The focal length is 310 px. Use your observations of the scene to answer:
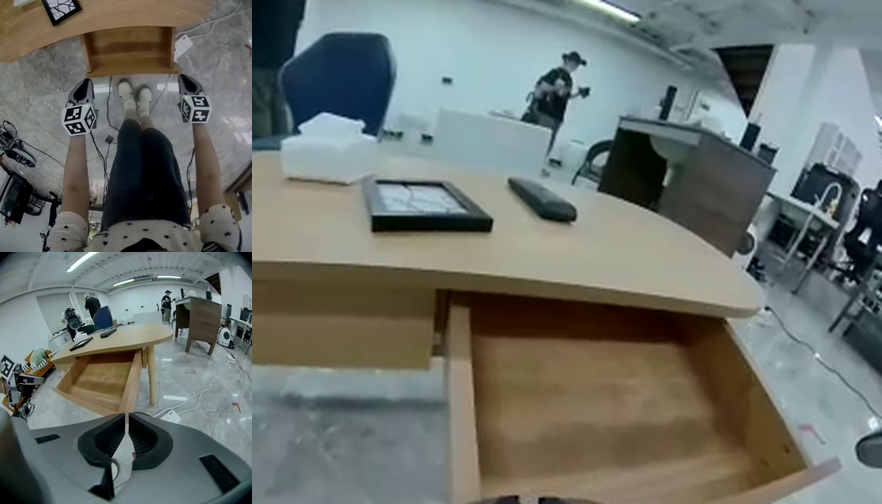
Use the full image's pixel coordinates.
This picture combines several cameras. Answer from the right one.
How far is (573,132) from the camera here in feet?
17.05

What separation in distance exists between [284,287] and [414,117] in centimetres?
537.4

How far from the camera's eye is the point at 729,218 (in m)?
1.43

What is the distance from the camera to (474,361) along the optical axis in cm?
27.8

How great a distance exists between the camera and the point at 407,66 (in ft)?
14.03

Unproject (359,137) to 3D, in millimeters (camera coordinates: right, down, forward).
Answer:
(-256, -161, 361)

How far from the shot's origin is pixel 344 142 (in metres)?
0.33

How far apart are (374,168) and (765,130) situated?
4.33 meters

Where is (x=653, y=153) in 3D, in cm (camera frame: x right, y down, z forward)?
(51.0, -59.8, 192.4)

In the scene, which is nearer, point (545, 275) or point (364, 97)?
point (545, 275)

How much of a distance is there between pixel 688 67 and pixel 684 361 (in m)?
5.99

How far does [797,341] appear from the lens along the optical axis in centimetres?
164.2

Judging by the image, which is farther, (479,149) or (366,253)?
(479,149)

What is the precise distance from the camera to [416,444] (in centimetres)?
47.0

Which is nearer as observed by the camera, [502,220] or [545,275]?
[545,275]

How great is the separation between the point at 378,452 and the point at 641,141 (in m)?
1.94

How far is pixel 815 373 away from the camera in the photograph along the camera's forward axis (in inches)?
53.55
